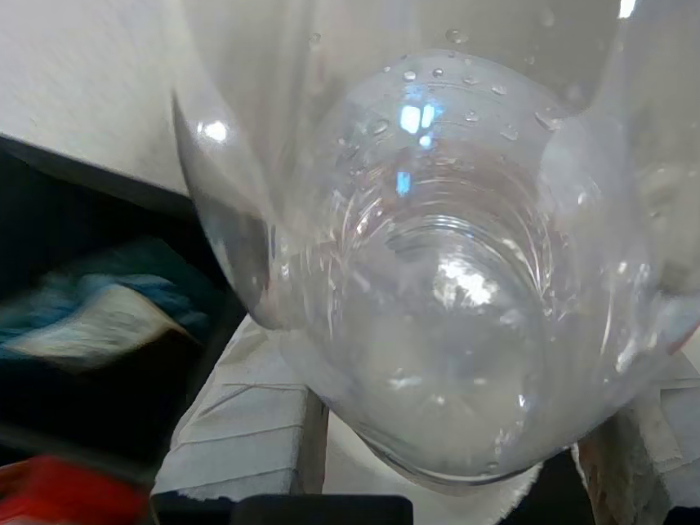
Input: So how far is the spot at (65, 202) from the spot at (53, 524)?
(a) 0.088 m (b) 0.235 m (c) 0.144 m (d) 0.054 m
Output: (a)
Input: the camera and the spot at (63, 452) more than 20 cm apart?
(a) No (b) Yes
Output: (a)
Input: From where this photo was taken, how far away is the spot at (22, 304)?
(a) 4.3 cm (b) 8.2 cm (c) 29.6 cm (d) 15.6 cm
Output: (d)
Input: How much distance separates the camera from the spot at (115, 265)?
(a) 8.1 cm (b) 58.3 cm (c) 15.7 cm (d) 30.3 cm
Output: (c)
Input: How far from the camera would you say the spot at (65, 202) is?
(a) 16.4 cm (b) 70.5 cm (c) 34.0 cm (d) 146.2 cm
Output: (a)
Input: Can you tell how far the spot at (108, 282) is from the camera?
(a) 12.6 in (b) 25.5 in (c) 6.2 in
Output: (c)
